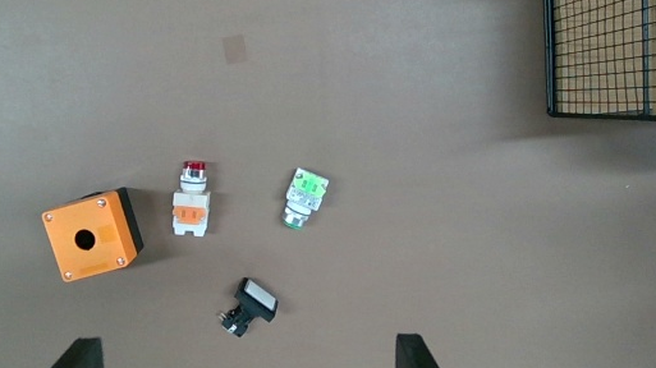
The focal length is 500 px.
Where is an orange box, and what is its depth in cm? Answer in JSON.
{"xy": [93, 234], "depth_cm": 51.9}
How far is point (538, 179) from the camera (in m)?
0.57
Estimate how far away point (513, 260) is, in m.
0.58
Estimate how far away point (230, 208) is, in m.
0.57
